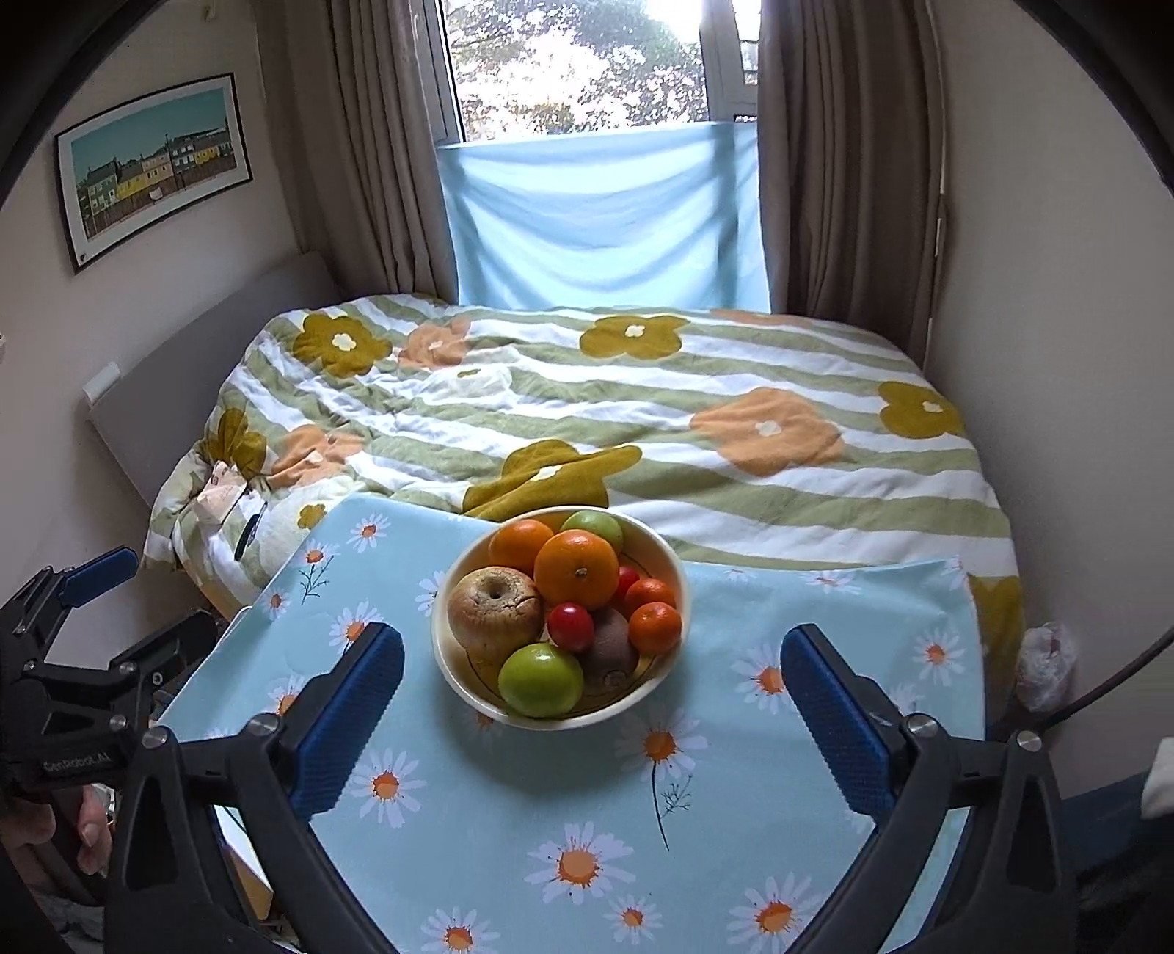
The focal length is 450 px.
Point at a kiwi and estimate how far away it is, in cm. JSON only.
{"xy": [609, 664], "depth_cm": 28.7}
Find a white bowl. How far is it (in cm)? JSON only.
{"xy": [646, 548], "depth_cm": 37.1}
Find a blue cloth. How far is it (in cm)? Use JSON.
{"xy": [527, 842], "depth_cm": 23.4}
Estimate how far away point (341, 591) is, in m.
0.405
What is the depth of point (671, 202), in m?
1.205
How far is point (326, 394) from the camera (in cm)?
104.2
